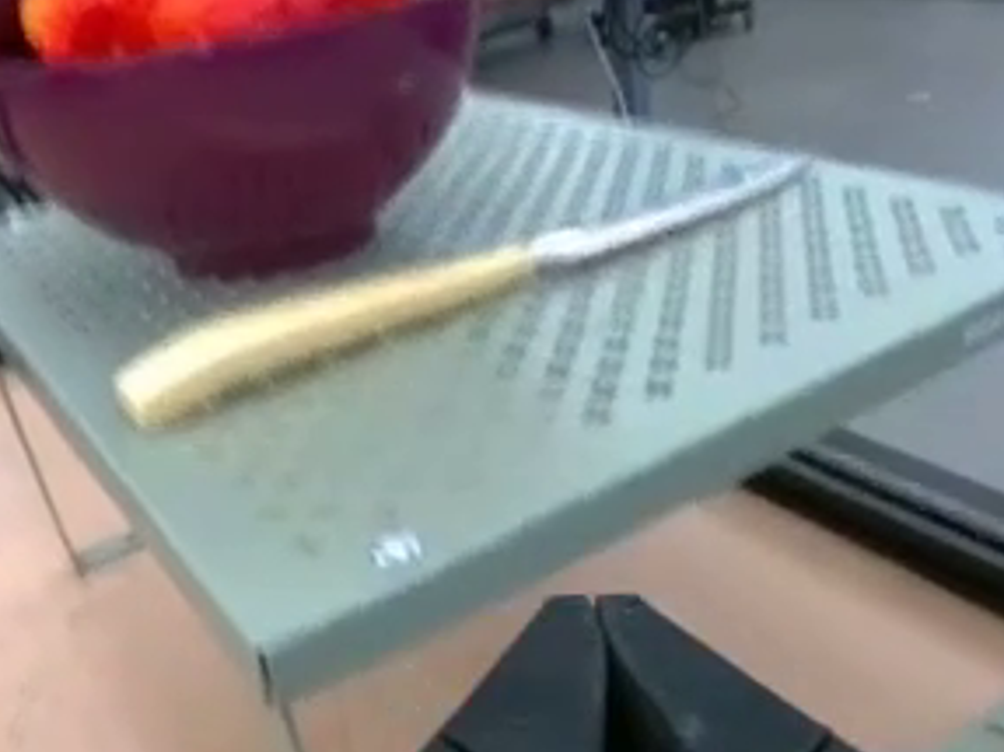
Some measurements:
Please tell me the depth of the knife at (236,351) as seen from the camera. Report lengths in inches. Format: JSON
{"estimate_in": 9.9}

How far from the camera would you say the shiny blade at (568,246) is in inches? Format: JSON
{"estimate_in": 11.8}

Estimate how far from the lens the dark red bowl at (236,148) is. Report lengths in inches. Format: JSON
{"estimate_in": 10.8}

